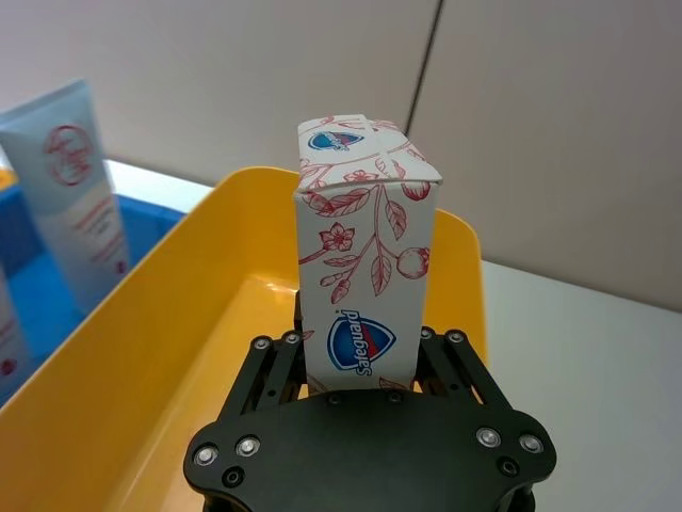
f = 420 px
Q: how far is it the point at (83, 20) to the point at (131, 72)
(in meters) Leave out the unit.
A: 0.065
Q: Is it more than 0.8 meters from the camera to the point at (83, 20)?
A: no
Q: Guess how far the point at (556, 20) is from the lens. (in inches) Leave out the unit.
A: 14.2
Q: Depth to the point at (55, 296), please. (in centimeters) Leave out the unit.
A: 34.9
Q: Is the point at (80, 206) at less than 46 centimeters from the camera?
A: yes
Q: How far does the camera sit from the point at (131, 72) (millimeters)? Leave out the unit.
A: 474
